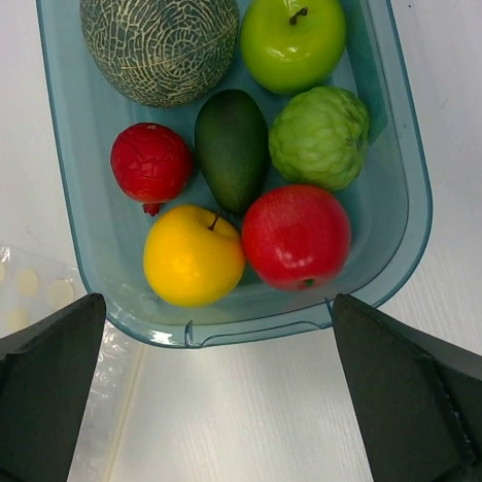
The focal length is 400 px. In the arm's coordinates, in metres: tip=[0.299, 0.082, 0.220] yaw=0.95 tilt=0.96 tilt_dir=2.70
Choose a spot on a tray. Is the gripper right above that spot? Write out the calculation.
Tray: pixel (412, 205)
Going straight down, the gripper lands at: (276, 290)
Error right in the image: about 0.094 m
Error up in the image: about 0.055 m
Image right, in the arm's axes = (cos(yaw), sin(yaw)) = (cos(0.95), sin(0.95)) = (0.582, 0.813)
Image up, in the arm's axes = (-sin(yaw), cos(yaw)) = (-0.813, 0.582)
Move = error right * image right + error up * image up = 0.094 * (0.582, 0.813) + 0.055 * (-0.813, 0.582) = (0.010, 0.108) m
Goal = tip + move = (0.299, 0.082) + (0.010, 0.108) = (0.309, 0.190) m
Length of the move = sqrt(0.010^2 + 0.108^2) = 0.108 m
Lined up (within 0.02 m)? 0.108 >= 0.02, so no
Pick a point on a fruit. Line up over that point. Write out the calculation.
Fruit: pixel (194, 254)
Going straight down, the gripper lands at: (276, 290)
Error right in the image: about -0.050 m
Error up in the image: about 0.027 m
Image right, in the arm's axes = (cos(yaw), sin(yaw)) = (cos(0.95), sin(0.95)) = (0.582, 0.813)
Image up, in the arm's axes = (-sin(yaw), cos(yaw)) = (-0.813, 0.582)
Move = error right * image right + error up * image up = -0.050 * (0.582, 0.813) + 0.027 * (-0.813, 0.582) = (-0.051, -0.025) m
Goal = tip + move = (0.299, 0.082) + (-0.051, -0.025) = (0.248, 0.057) m
Length of the move = sqrt((-0.051)^2 + (-0.025)^2) = 0.057 m
Already lined up (within 0.02 m)? 0.057 >= 0.02, so no
